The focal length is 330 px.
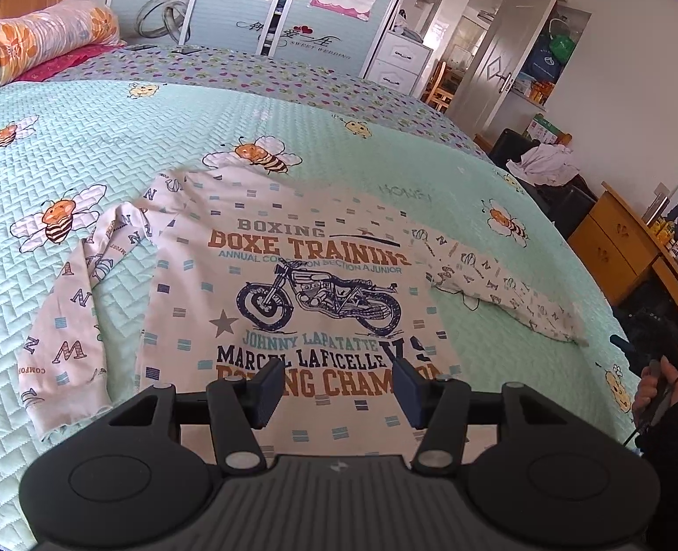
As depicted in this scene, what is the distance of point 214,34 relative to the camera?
1.737m

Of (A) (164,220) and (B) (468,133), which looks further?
(B) (468,133)

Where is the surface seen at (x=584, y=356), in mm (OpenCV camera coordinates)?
(438, 139, 450)

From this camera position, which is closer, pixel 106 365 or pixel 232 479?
pixel 232 479

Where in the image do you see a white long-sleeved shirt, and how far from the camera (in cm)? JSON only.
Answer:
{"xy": [299, 273], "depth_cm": 36.1}

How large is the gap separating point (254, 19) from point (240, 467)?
2.536 m

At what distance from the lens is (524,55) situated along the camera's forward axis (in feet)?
6.174

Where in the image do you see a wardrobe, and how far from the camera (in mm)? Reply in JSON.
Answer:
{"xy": [255, 22], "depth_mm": 1730}

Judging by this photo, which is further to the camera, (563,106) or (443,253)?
(563,106)

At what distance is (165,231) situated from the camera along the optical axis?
12.33 inches

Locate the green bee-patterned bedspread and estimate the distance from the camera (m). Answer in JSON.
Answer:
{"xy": [124, 133], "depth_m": 0.464}

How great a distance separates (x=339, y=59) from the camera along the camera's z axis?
2017 mm

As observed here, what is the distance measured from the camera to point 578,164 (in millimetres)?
1686

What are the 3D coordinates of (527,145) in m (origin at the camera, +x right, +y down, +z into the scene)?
(1.161, -0.812, 1.666)

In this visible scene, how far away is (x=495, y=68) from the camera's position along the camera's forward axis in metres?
2.271

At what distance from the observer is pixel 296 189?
0.482m

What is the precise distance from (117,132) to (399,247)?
21.32 inches

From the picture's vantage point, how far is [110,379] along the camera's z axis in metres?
0.206

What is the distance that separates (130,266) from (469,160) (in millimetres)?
1007

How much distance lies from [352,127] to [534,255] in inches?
21.84

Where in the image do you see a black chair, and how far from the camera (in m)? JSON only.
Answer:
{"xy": [571, 203], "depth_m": 1.225}

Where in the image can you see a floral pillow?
(45, 35)
